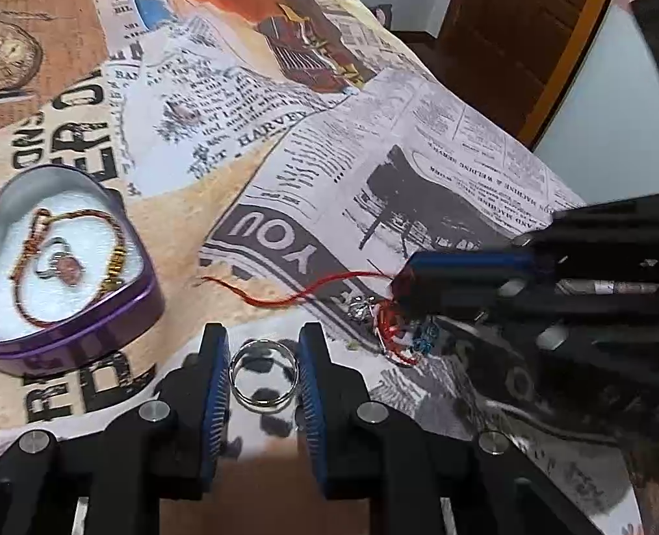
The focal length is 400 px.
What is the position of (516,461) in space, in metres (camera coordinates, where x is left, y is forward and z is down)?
(-0.038, 0.066, 0.039)

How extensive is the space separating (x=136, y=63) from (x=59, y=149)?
12.4 cm

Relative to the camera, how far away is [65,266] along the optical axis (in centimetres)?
14.4

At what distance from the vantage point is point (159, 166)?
21.6 cm

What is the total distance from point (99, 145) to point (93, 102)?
0.050 m

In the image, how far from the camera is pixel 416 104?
31.5 cm

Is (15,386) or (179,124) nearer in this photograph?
(15,386)

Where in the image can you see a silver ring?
[265, 383]

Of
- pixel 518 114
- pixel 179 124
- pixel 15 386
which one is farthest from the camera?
pixel 518 114

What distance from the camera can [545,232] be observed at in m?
0.145

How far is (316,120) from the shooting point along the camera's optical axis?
0.769 ft

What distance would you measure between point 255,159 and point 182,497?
0.579 ft

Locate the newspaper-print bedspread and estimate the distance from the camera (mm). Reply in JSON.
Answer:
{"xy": [427, 143], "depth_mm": 288}

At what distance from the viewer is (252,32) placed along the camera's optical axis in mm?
383

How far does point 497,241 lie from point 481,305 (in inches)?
4.77

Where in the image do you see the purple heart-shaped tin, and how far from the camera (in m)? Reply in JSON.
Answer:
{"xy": [57, 266], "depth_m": 0.144}

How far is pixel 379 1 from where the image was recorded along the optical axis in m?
1.643

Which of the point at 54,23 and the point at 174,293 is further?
the point at 54,23

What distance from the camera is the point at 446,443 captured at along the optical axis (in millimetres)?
77

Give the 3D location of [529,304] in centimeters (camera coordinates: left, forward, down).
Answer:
(-5.9, 10.6, 1.2)
